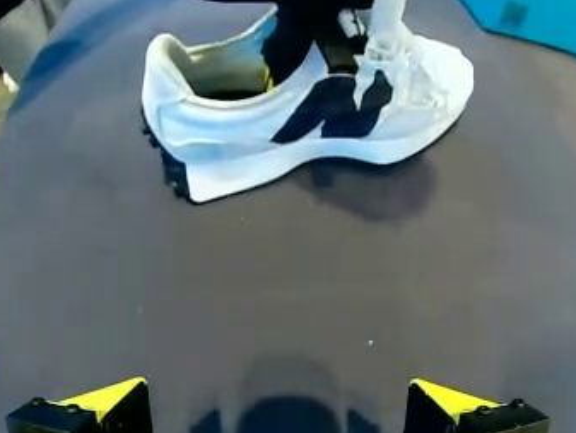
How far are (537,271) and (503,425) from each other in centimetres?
25.1

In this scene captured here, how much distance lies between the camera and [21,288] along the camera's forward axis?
0.250m

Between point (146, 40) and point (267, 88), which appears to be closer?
point (267, 88)

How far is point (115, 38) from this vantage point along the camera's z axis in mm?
400

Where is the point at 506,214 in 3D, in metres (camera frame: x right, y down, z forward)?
(0.192, -0.006, 0.276)

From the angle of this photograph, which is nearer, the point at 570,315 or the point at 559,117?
the point at 570,315

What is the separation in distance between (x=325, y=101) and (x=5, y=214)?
0.321 meters

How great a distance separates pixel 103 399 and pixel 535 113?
458 millimetres

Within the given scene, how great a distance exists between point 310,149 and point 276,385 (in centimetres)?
17.6

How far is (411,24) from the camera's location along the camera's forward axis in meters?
0.397

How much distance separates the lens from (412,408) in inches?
4.07

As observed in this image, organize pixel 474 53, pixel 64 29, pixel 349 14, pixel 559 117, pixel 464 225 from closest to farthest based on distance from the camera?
pixel 349 14
pixel 464 225
pixel 559 117
pixel 474 53
pixel 64 29

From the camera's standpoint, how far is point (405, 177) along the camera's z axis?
0.955 ft

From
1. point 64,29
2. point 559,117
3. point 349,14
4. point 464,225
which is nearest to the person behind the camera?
point 349,14

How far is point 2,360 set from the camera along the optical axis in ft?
0.721

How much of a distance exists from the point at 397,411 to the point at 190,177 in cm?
22.6

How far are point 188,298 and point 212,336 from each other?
0.033 meters

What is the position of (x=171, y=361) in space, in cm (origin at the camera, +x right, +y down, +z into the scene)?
(-8.1, 10.0, 22.6)

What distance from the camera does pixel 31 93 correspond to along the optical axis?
36.5cm

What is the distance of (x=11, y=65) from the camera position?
73.0 centimetres

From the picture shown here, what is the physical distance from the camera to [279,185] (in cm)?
28.8

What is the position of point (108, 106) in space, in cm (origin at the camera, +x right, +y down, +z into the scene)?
(-18.9, -12.1, 33.9)

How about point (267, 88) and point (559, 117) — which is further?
point (559, 117)
